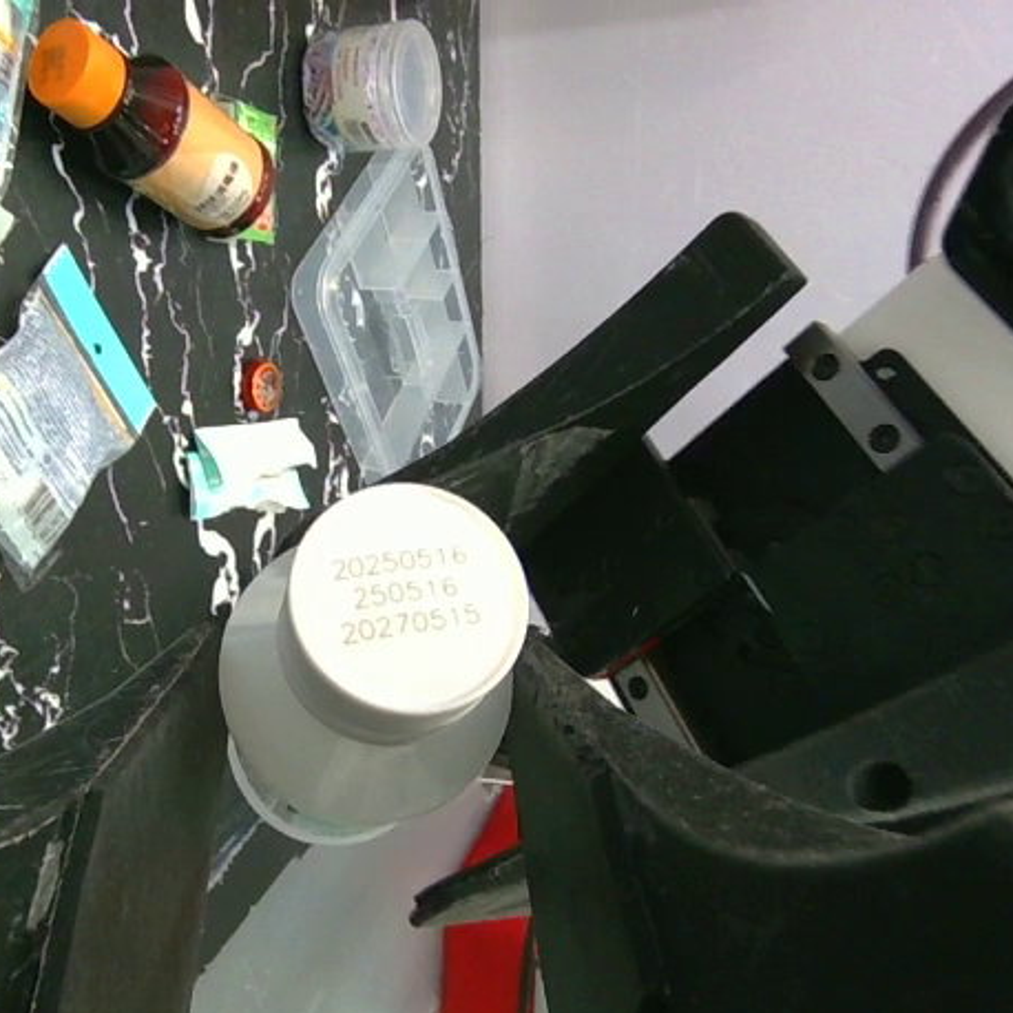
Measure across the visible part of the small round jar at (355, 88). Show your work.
Physical size: about 7.3 cm
Edge pixels: (304, 93), (441, 81)
Size in the image = sqrt((441 - 304)^2 + (93 - 81)^2) = 138 px
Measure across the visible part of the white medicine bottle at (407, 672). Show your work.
Physical size: about 4.1 cm
Edge pixels: (223, 635), (511, 694)
Size in the image = sqrt((511 - 223)^2 + (694 - 635)^2) = 294 px
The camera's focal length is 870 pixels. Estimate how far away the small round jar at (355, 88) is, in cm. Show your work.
Distance = focal length * physical size / size in the image = 870 * 7.3 / 138 = 46.0 cm
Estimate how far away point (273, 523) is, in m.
0.478
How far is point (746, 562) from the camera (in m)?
0.190
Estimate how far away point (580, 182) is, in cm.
68.4
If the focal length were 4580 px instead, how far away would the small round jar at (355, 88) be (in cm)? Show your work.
Distance = focal length * physical size / size in the image = 4580 * 7.3 / 138 = 242.3 cm
